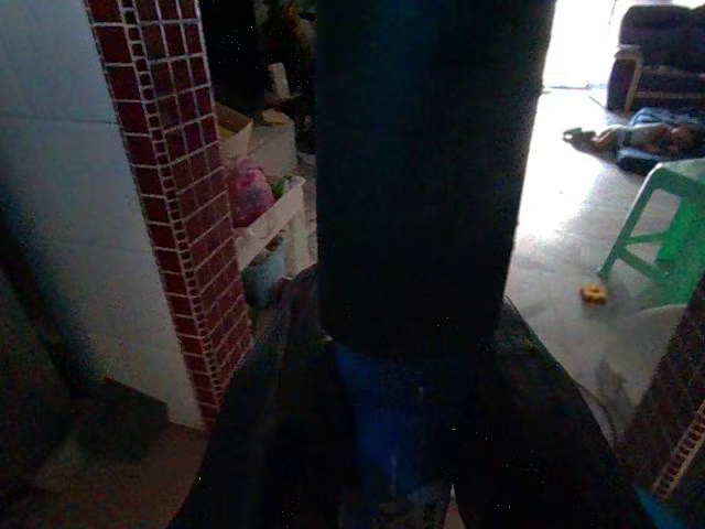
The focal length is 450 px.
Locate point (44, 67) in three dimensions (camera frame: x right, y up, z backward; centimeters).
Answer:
(-46.2, 28.8, -66.7)

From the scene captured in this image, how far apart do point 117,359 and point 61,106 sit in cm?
54.9

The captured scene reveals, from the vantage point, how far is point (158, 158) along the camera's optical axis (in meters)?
0.682

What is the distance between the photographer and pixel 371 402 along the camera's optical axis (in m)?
0.063

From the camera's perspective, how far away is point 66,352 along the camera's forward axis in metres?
0.969

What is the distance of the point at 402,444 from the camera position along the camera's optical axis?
0.065m

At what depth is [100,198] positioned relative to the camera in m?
0.763

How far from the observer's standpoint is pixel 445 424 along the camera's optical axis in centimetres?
6.5

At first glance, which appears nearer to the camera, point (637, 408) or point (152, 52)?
point (152, 52)

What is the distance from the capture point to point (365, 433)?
66mm

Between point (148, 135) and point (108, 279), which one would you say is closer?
point (148, 135)

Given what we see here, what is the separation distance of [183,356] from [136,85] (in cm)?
51.7

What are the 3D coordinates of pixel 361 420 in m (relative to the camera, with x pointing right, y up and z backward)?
(0.001, -0.023, -0.066)

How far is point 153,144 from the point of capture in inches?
26.37

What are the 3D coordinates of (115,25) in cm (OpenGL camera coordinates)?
(-31.7, 31.2, -59.2)

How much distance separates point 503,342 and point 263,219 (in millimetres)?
1075

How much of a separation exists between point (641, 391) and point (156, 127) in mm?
1098

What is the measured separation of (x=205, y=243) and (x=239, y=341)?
10.56 inches

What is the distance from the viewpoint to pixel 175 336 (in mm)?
883

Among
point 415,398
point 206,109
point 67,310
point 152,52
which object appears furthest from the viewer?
point 67,310

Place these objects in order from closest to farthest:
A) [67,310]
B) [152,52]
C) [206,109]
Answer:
1. [152,52]
2. [206,109]
3. [67,310]

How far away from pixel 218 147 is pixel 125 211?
19.9 centimetres

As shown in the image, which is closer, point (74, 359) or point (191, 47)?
point (191, 47)
